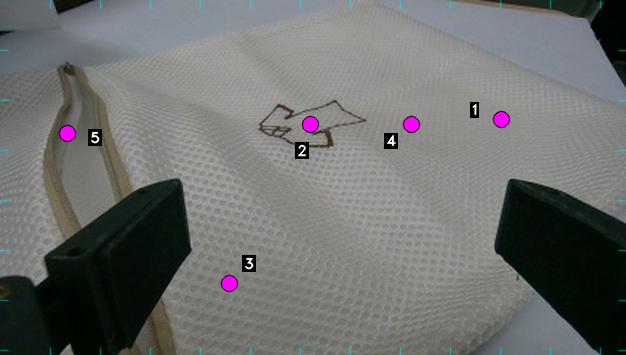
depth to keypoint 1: 22.3 cm
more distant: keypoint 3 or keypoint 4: keypoint 4
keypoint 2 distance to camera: 20.7 cm
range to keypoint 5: 17.8 cm
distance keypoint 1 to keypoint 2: 13.5 cm
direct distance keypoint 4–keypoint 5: 20.5 cm
